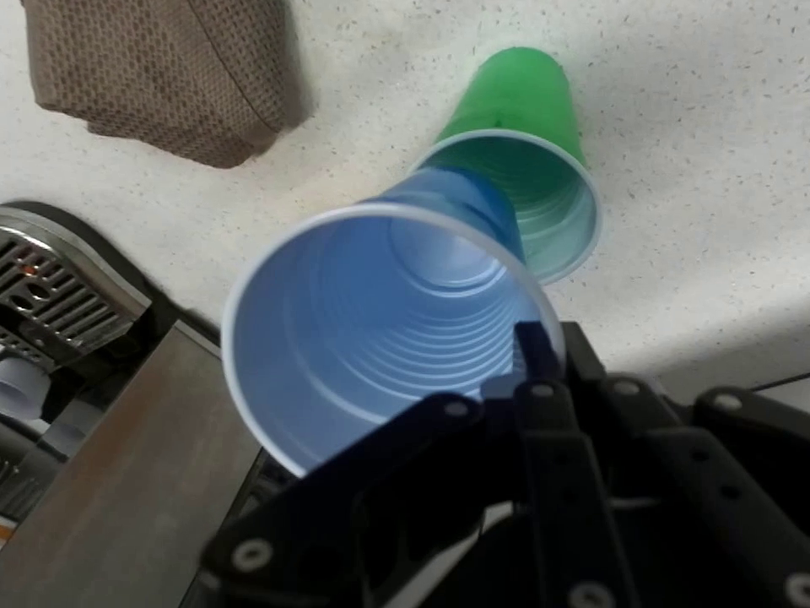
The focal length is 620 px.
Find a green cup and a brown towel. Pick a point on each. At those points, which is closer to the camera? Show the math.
Green cup: pixel (512, 91), depth ≈ 27.8 cm
Brown towel: pixel (159, 68), depth ≈ 33.9 cm
Depths: 27.8 < 33.9
Closer to the camera: green cup
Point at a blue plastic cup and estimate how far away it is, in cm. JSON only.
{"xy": [381, 302], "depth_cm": 24.1}
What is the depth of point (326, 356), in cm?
20.7
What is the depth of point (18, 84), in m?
0.420
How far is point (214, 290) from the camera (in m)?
0.547
